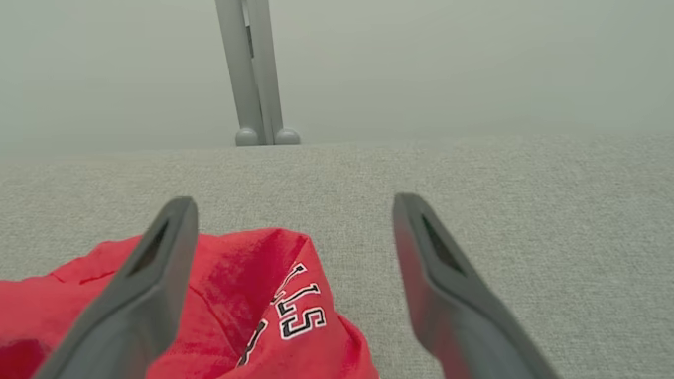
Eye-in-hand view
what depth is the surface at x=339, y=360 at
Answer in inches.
Somewhere near 8.4 in.
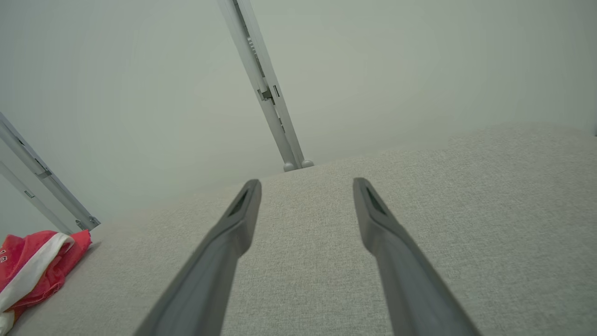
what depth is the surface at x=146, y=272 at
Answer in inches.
Somewhere near 13.2 in.
